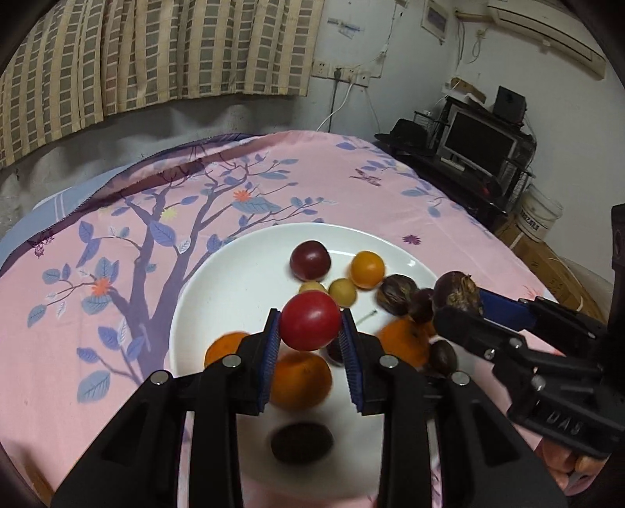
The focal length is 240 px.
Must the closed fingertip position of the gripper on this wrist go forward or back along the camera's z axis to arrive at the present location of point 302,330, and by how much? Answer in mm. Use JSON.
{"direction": "back", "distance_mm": 29}

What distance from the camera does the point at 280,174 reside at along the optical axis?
16.49 inches

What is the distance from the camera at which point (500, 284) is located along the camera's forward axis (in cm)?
27.8

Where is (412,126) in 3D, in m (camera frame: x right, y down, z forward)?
(0.517, -0.656, 0.994)

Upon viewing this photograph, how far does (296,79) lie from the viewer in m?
0.712

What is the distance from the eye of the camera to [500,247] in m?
0.351

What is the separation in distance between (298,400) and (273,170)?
0.389 meters

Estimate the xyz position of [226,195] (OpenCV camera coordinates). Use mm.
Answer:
(-119, -88, 323)

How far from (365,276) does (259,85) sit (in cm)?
76.0

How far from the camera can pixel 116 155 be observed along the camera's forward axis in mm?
631

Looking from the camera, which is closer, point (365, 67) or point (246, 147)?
point (246, 147)

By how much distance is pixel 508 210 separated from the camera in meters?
0.748

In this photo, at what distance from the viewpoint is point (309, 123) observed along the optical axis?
3.245ft

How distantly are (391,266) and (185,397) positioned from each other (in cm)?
23.4

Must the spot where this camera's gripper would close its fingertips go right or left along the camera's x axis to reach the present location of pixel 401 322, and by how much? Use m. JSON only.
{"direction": "right", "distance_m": 0.073}

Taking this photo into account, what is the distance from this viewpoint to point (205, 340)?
166 millimetres

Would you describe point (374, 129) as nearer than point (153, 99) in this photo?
No

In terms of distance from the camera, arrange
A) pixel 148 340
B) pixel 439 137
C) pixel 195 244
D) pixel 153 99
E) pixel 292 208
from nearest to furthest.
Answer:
1. pixel 148 340
2. pixel 195 244
3. pixel 292 208
4. pixel 153 99
5. pixel 439 137

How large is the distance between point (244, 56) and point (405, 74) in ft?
3.036

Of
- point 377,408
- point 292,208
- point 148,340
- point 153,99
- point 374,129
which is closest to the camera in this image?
point 377,408

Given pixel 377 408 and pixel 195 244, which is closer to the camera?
pixel 377 408

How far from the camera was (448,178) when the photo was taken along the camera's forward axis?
91.1cm

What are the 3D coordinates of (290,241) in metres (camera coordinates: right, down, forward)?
(-0.019, -0.017, 0.251)

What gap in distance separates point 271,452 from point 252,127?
1.041m

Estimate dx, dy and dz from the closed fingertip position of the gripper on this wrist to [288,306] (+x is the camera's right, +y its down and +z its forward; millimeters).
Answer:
(-9, -12, -22)

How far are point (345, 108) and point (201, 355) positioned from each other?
1.202 m

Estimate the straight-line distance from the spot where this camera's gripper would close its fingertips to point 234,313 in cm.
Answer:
9.0
